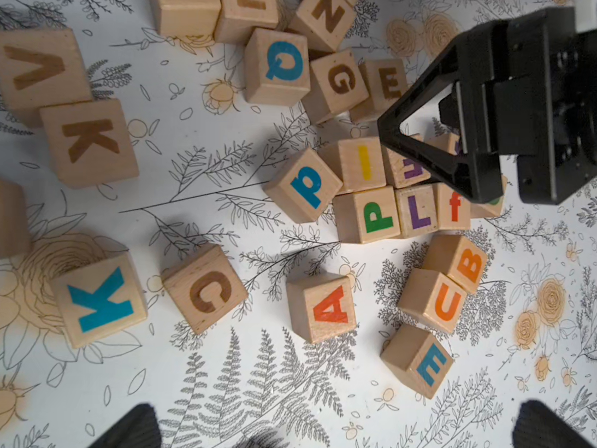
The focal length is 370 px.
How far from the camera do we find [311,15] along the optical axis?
205mm

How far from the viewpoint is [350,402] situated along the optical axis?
0.796ft

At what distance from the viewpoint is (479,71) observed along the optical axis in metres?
0.135

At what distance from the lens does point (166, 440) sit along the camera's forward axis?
0.203 m

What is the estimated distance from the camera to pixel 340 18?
21.2cm

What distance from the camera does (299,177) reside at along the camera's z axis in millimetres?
201

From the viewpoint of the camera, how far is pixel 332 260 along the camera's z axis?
9.47 inches

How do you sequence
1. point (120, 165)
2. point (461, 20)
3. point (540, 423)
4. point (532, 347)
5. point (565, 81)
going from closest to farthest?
point (540, 423) < point (565, 81) < point (120, 165) < point (461, 20) < point (532, 347)

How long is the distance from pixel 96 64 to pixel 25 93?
0.045m

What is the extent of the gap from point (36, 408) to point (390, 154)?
0.217 meters

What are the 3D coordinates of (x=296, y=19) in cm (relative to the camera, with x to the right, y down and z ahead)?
(0.0, -10.8, 20.4)

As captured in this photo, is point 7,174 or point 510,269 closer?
point 7,174

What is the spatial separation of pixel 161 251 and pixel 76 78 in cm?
8.4

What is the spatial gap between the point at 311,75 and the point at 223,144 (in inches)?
2.48

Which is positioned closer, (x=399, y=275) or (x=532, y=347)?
(x=399, y=275)

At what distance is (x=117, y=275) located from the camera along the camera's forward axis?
0.555ft

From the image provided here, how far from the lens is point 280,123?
22.8 centimetres

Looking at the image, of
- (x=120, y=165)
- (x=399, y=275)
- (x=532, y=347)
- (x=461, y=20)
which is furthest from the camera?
(x=532, y=347)

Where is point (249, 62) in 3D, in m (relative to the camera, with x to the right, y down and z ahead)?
(-0.026, -0.085, 0.205)

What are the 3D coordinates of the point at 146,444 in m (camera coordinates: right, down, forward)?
(-0.038, 0.052, 0.099)

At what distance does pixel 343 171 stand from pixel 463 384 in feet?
0.622

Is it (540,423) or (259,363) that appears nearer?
(540,423)

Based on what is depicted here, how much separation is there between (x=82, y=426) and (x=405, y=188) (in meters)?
0.207
